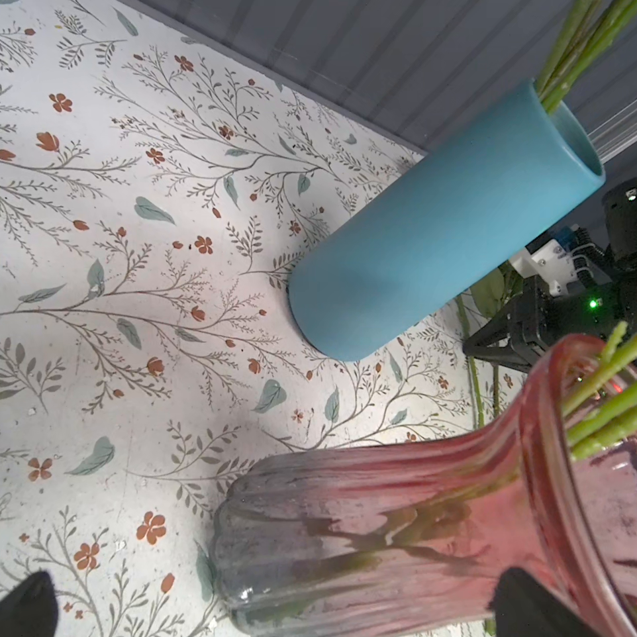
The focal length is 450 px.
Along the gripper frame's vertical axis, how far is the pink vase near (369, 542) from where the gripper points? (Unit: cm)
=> Down: 6.5 centimeters.
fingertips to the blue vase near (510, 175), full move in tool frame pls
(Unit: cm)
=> Right: 12.9 centimeters / up: 5.3 centimeters / forward: 19.2 centimeters.
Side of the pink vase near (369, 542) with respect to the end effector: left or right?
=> Right.
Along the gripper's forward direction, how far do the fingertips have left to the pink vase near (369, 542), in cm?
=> 6.6 centimeters.
